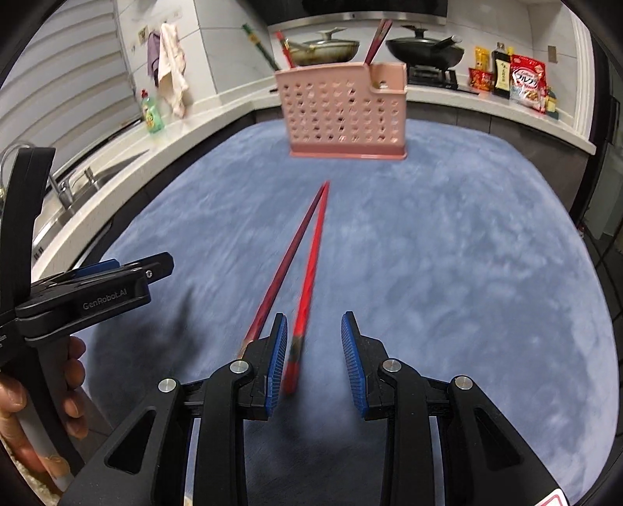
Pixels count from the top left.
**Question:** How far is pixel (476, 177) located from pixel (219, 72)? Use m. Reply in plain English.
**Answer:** Between pixel (476, 177) and pixel (219, 72), the distance is 0.912 m.

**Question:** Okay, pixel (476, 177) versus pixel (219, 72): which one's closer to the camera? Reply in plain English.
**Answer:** For pixel (476, 177) versus pixel (219, 72), closer to the camera is pixel (476, 177).

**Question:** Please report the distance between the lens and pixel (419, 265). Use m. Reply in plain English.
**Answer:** Along the camera's viewing axis, pixel (419, 265) is 0.185 m out.

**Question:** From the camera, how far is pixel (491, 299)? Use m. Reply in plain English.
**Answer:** Relative to the camera, pixel (491, 299) sits at a depth of 0.151 m.

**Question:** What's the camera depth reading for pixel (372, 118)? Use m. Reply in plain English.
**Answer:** Pixel (372, 118) lies at roughly 0.281 m from the camera.

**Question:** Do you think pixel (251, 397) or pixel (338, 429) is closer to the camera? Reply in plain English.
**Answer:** Between pixel (251, 397) and pixel (338, 429), the one more in the foreground is pixel (251, 397).

